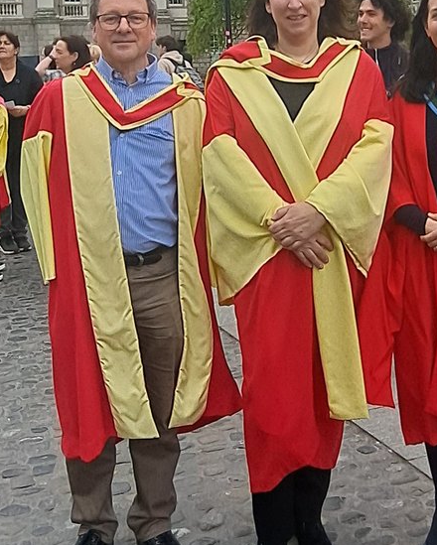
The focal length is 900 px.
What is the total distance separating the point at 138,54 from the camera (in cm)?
308

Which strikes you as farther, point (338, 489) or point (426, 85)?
point (338, 489)

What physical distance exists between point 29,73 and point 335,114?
6.47m

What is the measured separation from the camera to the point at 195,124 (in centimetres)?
311

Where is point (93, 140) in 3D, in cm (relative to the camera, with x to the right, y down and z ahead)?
(-42, -45, 303)

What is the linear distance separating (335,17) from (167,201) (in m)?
0.92

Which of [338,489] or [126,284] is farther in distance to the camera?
[338,489]

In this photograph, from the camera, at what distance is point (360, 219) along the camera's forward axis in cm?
283

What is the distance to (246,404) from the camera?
3.00 metres

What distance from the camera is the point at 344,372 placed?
2.93m

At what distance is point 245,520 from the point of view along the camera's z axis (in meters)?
3.73

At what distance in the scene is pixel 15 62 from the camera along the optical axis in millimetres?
8547

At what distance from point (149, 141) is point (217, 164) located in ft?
1.02

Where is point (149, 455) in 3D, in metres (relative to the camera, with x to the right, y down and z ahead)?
(-0.24, 0.64, 3.30)

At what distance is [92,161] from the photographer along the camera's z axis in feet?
9.94

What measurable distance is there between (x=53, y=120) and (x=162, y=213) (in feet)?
1.65

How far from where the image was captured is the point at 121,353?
310 cm

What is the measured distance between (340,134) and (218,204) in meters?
0.46

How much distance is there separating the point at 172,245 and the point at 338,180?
66 centimetres

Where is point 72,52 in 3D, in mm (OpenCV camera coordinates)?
(-1259, -1883, 7533)
